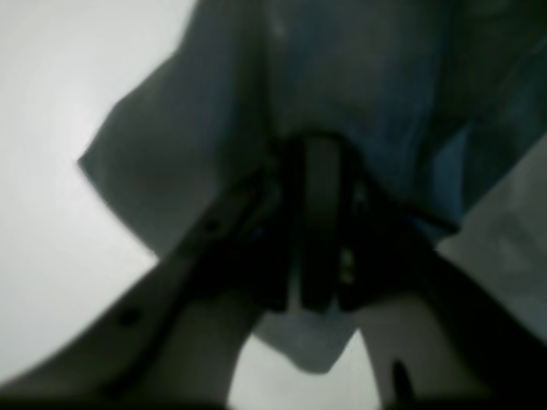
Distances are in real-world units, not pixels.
[INFO] point 299,387 to point 143,50 dist: 16.3 cm
[INFO] closer one (point 299,387, point 90,143): point 90,143
[INFO] measured distance point 493,277 to point 341,188: 13.1 cm
[INFO] point 55,211 range from camera: 16.1 cm
[INFO] depth to point 341,188: 10.0 cm
[INFO] d(point 55,211, point 90,143): 3.4 cm
[INFO] distance from camera to point 124,82: 14.2 cm
[INFO] point 143,50 depth from viewpoint: 13.8 cm
